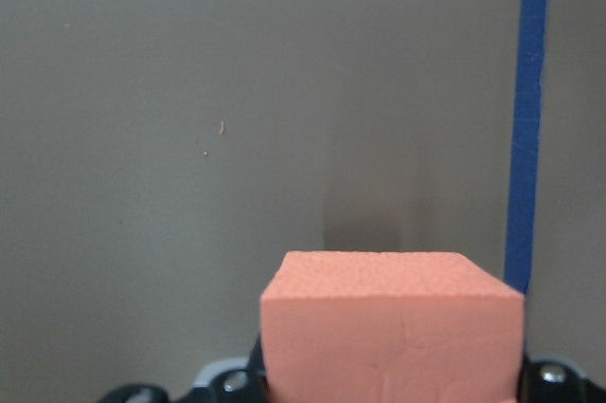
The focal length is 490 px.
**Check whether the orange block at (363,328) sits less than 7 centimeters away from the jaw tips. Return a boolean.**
true

